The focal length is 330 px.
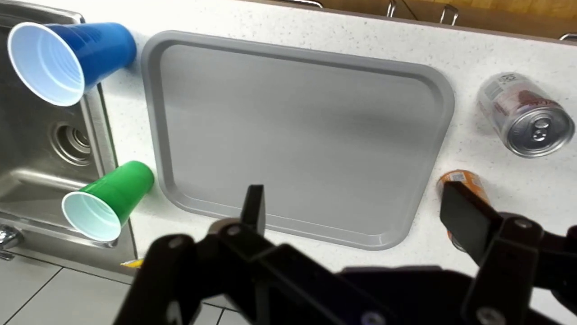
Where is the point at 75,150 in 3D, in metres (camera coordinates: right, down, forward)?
(-0.518, -0.020, 0.790)

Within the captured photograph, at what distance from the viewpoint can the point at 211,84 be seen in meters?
0.462

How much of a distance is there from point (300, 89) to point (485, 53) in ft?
0.722

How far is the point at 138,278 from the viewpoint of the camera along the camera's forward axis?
9.0 centimetres

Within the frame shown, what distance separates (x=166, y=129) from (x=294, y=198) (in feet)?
0.752

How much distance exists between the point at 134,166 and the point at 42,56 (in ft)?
0.700

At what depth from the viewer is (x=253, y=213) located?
0.424 ft

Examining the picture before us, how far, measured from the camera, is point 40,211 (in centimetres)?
76.4

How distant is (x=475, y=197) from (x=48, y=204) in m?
0.919

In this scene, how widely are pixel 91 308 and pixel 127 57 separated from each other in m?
0.575

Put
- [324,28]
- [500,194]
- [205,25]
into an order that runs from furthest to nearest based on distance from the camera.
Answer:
[500,194]
[205,25]
[324,28]

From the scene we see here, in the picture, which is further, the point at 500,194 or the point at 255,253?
the point at 500,194

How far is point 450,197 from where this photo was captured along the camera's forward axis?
0.502 feet

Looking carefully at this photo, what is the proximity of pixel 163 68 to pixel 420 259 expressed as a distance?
49.9 cm

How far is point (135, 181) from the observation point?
1.769ft

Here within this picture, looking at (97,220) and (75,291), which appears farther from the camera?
(75,291)

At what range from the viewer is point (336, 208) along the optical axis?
1.724ft

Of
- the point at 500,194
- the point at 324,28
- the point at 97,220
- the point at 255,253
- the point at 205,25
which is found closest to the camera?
the point at 255,253

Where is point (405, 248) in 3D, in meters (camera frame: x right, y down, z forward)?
(0.188, 0.148, 0.542)

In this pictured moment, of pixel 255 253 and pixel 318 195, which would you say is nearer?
pixel 255 253

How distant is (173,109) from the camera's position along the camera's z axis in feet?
1.624

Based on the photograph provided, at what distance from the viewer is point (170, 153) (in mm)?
538

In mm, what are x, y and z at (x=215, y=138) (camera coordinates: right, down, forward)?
(-117, -31, 506)
